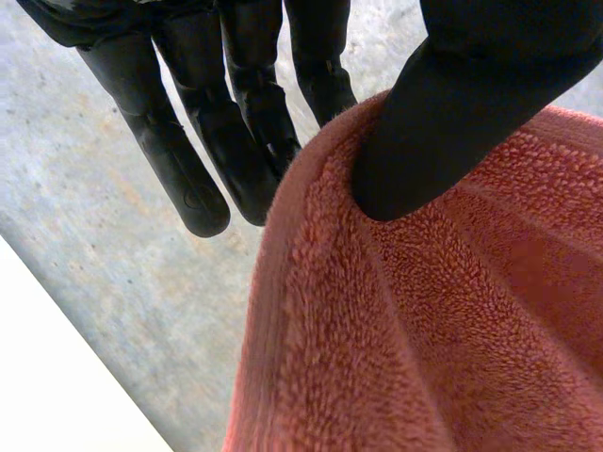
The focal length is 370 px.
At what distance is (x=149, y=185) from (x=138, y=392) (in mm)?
378

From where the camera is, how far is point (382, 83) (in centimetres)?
75.3

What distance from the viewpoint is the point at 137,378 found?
2.190 ft

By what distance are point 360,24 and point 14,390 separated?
895 mm

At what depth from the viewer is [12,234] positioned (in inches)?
26.18

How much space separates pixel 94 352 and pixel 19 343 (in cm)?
11.6

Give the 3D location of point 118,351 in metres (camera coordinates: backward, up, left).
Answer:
(-0.668, -0.223, 0.335)

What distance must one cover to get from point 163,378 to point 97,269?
0.23m

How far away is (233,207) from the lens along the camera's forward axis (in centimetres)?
70.6

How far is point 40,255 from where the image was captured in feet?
2.18

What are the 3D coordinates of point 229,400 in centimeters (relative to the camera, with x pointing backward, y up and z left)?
(-68.1, -31.8, 13.5)

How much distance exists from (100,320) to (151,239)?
17.2 centimetres

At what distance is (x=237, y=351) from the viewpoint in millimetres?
689

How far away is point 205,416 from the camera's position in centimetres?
67.5

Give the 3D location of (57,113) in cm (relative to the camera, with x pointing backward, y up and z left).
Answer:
(-68.2, 21.6, 45.7)

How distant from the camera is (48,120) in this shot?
2.231ft

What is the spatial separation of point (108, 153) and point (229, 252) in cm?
29.3

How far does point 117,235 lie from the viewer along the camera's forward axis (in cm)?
68.0
